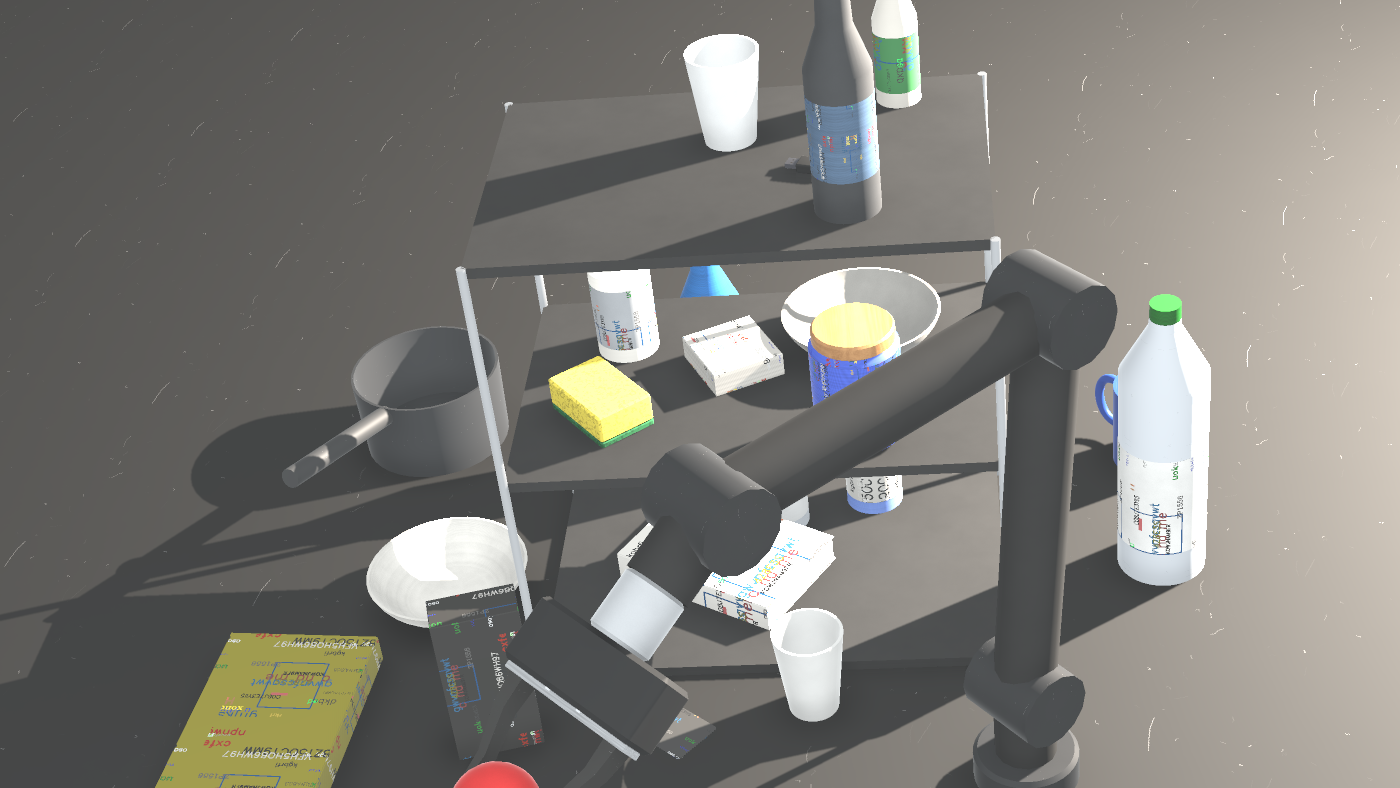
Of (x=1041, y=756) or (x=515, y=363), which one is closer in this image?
(x=1041, y=756)

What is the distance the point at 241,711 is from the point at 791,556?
571 mm

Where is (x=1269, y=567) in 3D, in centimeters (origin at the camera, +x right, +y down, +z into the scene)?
(57.5, 17.5, 222.5)

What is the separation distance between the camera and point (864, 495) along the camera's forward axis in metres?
2.335

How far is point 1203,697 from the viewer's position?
2.083m

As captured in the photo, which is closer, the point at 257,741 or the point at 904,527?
the point at 257,741

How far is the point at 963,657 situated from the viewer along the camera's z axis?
7.048 feet

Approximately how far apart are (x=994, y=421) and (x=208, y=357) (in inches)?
44.82

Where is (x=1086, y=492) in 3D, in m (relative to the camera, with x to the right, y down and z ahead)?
(0.413, 0.105, 2.355)

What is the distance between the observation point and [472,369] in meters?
2.604

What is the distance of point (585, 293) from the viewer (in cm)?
279.3

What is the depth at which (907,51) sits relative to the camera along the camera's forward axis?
6.732ft

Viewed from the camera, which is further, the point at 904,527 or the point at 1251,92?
the point at 1251,92

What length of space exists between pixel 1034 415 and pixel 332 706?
789mm

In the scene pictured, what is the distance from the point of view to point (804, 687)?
208.1cm

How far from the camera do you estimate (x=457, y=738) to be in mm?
2104

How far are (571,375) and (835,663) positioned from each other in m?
0.375
